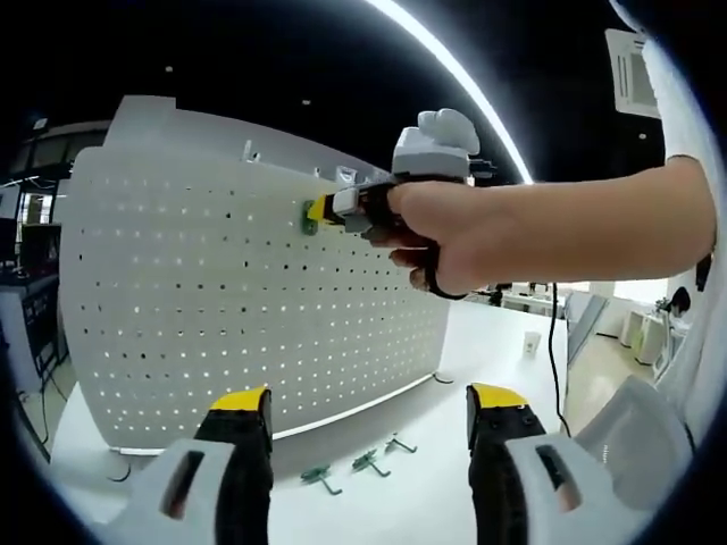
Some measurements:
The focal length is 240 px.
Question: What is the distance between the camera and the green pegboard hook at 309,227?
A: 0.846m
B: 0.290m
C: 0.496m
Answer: B

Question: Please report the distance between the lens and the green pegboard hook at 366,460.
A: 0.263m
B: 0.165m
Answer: A

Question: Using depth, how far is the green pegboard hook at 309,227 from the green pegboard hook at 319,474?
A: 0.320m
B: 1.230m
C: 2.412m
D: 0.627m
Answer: A

